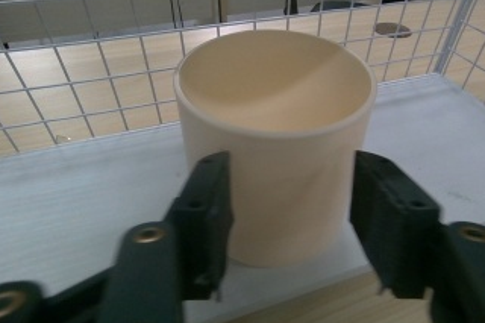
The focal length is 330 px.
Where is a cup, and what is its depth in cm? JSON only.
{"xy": [275, 88], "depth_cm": 19.6}
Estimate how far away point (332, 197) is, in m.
0.135
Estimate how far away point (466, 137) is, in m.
0.251
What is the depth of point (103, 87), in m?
0.315
